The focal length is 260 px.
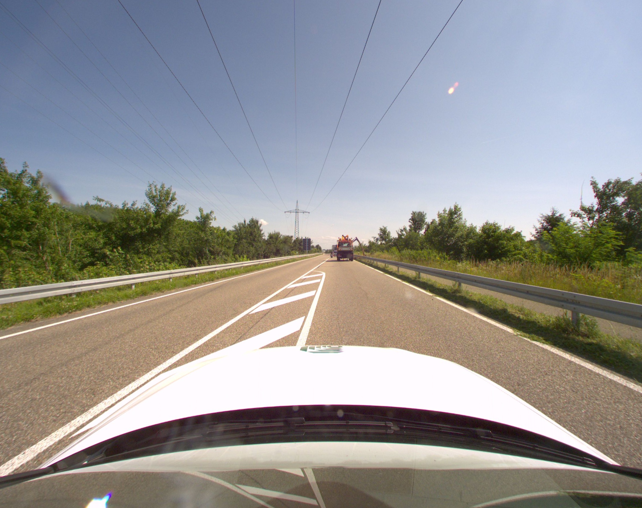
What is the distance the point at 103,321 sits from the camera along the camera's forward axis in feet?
18.8

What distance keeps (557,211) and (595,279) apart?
3307cm

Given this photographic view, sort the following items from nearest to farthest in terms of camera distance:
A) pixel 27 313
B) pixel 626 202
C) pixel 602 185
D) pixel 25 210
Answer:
pixel 27 313, pixel 25 210, pixel 626 202, pixel 602 185

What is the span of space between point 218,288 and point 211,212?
15.0m

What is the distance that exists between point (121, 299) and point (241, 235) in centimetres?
3426

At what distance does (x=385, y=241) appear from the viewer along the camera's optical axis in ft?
185

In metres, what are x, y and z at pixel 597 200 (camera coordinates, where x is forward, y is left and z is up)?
(16.22, -17.21, 3.26)

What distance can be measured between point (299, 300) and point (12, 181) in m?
12.6

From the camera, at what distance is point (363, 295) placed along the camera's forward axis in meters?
8.66

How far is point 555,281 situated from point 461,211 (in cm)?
2059

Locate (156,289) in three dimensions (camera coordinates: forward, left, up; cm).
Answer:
(973, 618, -130)

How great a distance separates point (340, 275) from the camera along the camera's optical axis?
621 inches

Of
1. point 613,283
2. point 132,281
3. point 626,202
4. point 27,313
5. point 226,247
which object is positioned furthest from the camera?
point 226,247

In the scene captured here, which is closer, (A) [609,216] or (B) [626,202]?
(B) [626,202]

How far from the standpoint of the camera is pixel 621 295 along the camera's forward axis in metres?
6.79

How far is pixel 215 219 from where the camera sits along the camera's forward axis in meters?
23.9

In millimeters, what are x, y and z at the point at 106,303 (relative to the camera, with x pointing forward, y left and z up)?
(7549, 6282, -1430)

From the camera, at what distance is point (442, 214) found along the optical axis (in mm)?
28284

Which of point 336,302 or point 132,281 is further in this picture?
point 132,281

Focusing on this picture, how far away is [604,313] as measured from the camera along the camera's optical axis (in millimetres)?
3923

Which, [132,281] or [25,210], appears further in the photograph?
[25,210]

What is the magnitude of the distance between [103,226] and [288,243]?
2155 inches

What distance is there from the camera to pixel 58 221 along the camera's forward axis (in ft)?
40.0
